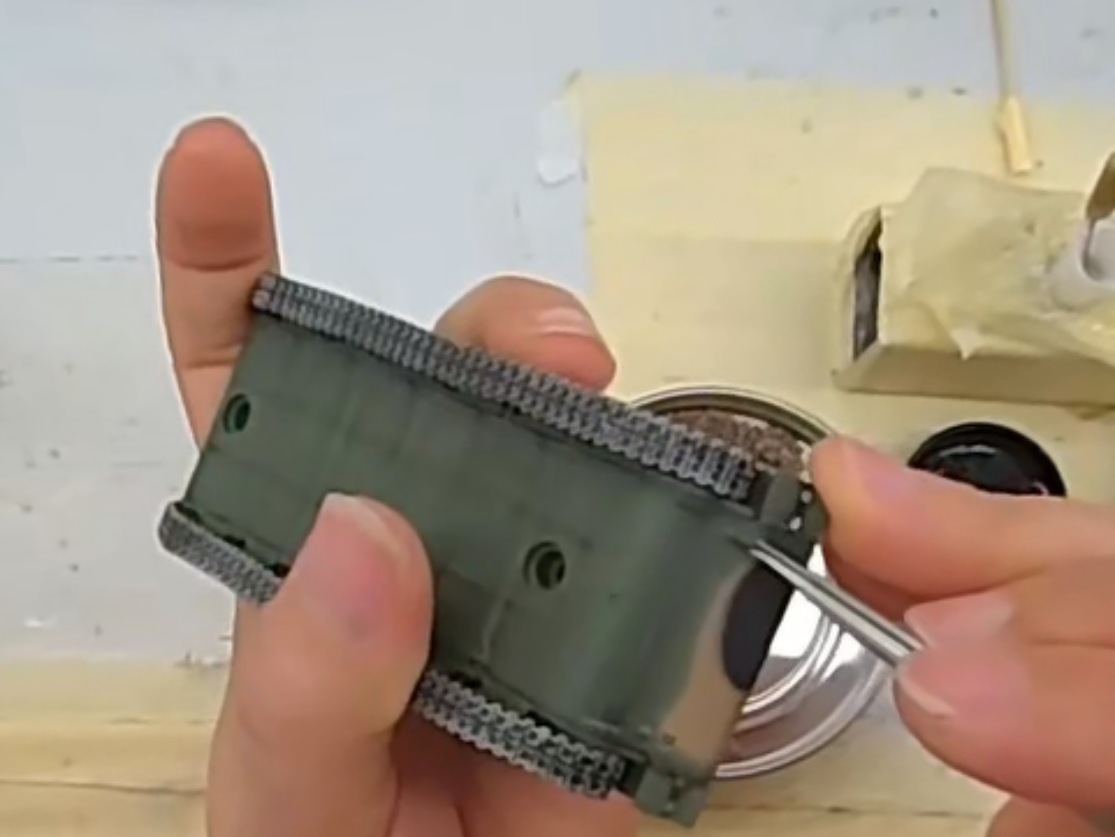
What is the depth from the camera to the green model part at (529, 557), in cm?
17.3
